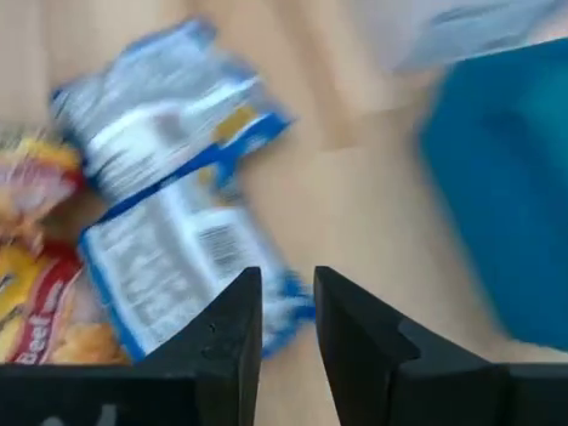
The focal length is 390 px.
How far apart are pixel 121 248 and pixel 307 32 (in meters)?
0.23

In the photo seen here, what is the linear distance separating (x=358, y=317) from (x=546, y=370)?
41 mm

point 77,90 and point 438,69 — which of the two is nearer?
point 77,90

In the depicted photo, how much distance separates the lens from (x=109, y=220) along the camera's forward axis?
223mm

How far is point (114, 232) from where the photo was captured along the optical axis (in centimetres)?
21.8

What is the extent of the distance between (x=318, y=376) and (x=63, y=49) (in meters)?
0.31

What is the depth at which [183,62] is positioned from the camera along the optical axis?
10.57 inches

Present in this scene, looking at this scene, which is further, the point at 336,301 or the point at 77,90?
the point at 77,90

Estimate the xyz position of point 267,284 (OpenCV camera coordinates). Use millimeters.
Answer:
(-10, 41, 224)

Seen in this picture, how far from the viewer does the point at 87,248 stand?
0.704 ft

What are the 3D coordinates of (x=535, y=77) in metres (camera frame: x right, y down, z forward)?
(0.184, -0.099, 0.300)

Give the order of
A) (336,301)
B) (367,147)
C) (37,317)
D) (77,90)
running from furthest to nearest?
(367,147), (77,90), (37,317), (336,301)

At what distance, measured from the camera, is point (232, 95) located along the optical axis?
271mm

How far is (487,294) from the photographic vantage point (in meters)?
0.27

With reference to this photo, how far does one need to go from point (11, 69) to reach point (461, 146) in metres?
0.35

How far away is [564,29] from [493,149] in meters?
0.15

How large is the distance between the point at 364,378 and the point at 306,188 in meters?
0.21

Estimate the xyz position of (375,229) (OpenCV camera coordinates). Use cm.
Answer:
(6.3, 1.2, 27.8)

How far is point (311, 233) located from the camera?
27.2 cm

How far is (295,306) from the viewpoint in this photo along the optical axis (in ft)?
0.74

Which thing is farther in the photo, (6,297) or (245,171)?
(245,171)

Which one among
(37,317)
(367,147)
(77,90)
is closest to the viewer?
(37,317)

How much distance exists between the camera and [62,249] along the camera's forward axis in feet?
0.75
